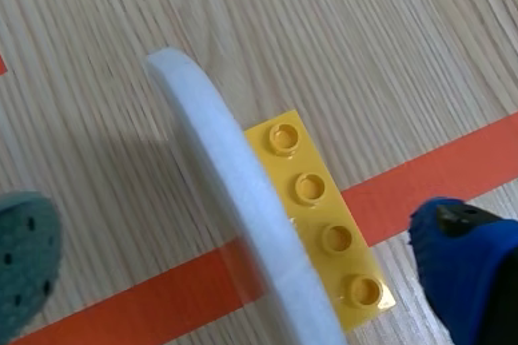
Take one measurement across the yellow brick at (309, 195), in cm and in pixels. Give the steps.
Actual span: about 6.3 cm
Edge pixels: (271, 120), (372, 319)
Apparent span = sqrt((372 - 271)^2 + (319 - 120)^2) = 223 px
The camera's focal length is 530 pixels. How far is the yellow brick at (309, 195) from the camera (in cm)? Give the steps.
Depth = focal length * actual span / apparent span = 530 * 6.3 / 223 = 15.0 cm
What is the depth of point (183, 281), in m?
0.17
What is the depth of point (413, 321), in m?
0.17
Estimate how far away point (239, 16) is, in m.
0.18
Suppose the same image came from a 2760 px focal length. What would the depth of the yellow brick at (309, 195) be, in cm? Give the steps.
Depth = focal length * actual span / apparent span = 2760 * 6.3 / 223 = 78.0 cm
